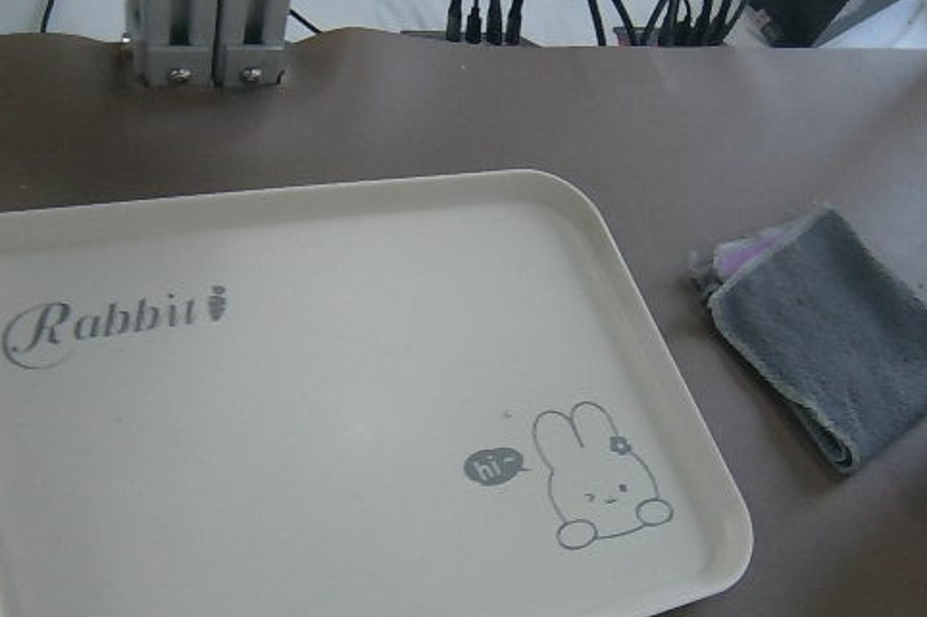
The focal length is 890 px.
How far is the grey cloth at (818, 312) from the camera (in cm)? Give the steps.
Physical size ≈ 12.9 cm
Edge pixels: (754, 237), (913, 423)
Size in the image = √((913 - 754)² + (423 - 237)²) = 245 px
Distance from the camera = focal length · physical size / size in the image = 890 · 12.9 / 245 = 46.9 cm
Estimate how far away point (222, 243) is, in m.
0.389
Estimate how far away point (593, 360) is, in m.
0.429
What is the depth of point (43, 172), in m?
0.375
